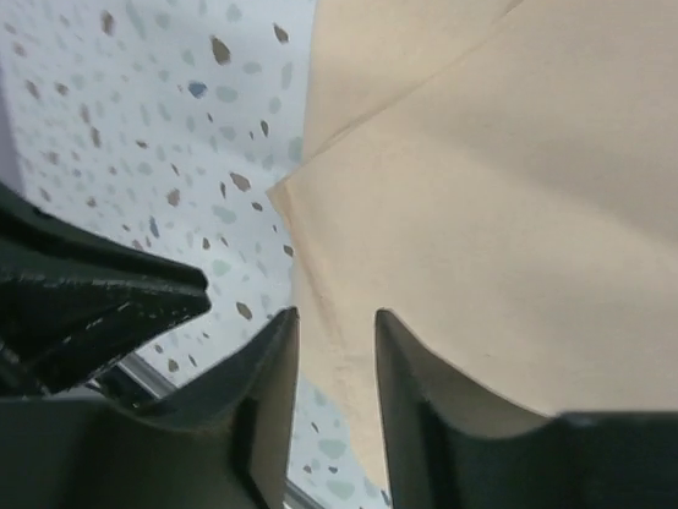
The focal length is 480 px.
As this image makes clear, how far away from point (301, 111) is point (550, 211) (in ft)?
0.510

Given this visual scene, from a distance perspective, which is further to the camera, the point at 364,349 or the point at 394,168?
the point at 364,349

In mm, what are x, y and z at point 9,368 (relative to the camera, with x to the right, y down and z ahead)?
(-133, 46, 192)

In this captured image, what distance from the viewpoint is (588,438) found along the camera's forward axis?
0.104ft

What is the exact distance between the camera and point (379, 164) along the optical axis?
270 millimetres

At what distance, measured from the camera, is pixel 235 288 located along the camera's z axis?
15.82 inches

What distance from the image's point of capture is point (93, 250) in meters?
0.216

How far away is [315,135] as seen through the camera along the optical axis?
28.9 cm

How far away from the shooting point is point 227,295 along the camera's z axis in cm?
41.4

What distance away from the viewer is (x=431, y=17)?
22.5cm

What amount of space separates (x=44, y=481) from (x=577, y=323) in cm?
23.7

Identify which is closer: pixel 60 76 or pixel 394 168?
pixel 394 168

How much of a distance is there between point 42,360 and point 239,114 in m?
0.196

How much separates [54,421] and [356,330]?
11.17 inches

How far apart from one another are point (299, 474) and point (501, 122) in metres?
0.367

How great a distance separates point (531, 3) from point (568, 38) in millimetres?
21

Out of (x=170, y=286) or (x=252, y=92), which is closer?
(x=170, y=286)

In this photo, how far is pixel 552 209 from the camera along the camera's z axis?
221mm

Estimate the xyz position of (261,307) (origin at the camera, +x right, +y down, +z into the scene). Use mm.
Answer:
(-63, 43, 389)

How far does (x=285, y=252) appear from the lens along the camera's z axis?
1.140 ft

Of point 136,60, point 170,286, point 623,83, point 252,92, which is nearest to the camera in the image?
point 623,83

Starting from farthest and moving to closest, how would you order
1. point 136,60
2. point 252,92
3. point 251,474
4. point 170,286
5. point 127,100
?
1. point 127,100
2. point 136,60
3. point 252,92
4. point 170,286
5. point 251,474

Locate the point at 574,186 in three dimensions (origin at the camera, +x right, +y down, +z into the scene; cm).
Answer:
(10.5, -3.0, 21.3)
